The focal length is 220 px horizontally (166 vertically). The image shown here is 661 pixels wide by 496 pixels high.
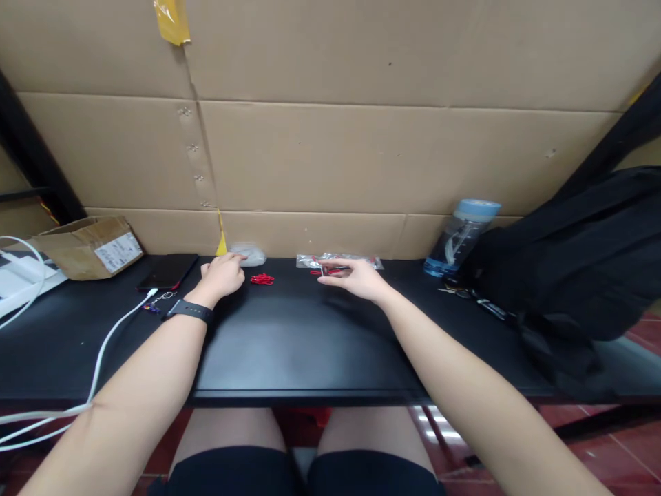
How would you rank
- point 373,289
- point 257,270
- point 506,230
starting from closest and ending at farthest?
point 373,289, point 257,270, point 506,230

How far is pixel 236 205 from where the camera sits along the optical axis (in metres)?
0.486

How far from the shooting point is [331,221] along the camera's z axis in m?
0.556

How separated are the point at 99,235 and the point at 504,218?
0.948m

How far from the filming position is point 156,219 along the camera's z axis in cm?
46.8

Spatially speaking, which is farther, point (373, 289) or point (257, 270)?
point (257, 270)

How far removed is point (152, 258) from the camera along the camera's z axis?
0.550 meters

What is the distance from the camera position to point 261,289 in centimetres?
45.7

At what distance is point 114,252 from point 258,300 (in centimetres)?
36.4

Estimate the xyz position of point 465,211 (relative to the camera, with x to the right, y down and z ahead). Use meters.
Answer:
(0.279, -0.103, 0.501)

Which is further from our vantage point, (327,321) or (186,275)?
(186,275)

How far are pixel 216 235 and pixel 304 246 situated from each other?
23.6 centimetres

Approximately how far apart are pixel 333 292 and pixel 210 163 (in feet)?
1.466

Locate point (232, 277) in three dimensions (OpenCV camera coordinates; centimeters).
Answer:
(-18.1, 7.1, 37.4)

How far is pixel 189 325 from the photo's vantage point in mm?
273

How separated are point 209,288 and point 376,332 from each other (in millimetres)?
309

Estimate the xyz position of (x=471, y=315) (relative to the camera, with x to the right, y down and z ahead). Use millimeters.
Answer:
(285, 185, 496)

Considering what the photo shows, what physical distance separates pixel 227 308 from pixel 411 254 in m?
0.514

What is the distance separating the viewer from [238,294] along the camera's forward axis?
0.430 m

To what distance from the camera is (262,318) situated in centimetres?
38.5

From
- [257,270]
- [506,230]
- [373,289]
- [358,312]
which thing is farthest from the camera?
[506,230]

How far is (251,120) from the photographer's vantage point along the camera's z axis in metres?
0.381
